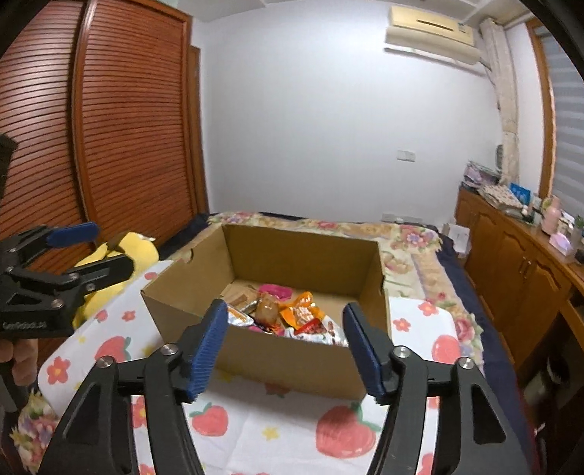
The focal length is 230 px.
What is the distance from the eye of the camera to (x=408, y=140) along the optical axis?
5.780 ft

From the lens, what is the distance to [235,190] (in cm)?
235.0

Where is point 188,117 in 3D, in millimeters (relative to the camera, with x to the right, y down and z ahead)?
(-586, -693, 1119)

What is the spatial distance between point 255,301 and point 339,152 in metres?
1.86

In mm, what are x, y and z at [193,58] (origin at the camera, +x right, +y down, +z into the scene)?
(-946, -1774, 1641)

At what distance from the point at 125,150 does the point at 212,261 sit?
78.0 cm

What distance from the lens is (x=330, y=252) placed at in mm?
418

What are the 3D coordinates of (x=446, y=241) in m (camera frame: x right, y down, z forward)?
(0.943, 0.018, 1.198)

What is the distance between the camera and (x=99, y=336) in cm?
30.0

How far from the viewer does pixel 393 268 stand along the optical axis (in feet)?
3.34

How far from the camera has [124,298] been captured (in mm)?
406

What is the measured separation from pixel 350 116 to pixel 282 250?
1.81m

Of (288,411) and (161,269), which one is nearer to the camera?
(288,411)

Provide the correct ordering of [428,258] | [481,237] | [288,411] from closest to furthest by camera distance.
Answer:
[288,411], [428,258], [481,237]

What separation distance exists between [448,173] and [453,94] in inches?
30.51

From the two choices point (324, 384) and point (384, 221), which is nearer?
point (324, 384)

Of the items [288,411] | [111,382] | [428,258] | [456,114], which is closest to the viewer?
[111,382]

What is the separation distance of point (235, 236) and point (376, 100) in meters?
1.90

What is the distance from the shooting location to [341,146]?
1934 millimetres

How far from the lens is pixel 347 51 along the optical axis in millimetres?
1526

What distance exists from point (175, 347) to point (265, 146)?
7.254 ft

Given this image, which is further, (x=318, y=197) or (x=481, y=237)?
(x=318, y=197)

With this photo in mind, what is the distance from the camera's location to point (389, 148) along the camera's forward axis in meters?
1.84
